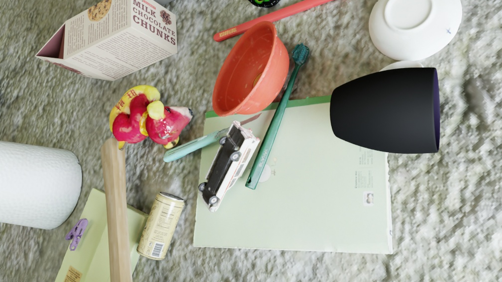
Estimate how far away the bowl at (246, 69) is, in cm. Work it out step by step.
Edge pixels: (271, 22), (224, 116)
Physical size ≈ 13.0 cm
Size in pixels = √((271 - 224)² + (116 - 22)²) = 105 px
Focal length ≈ 460 px
Distance = focal length · physical size / size in pixels = 460 · 13.0 / 105 = 57.0 cm
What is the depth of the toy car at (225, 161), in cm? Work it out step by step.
Edge pixels: (249, 129), (207, 207)
Physical size ≈ 10.8 cm
Size in pixels = √((249 - 207)² + (207 - 129)²) = 89 px
Distance = focal length · physical size / size in pixels = 460 · 10.8 / 89 = 55.8 cm
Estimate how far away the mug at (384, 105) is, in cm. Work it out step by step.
Edge pixels: (329, 110), (439, 110)
Physical size ≈ 11.3 cm
Size in pixels = 439 - 329 = 110 px
Distance = focal length · physical size / size in pixels = 460 · 11.3 / 110 = 47.3 cm
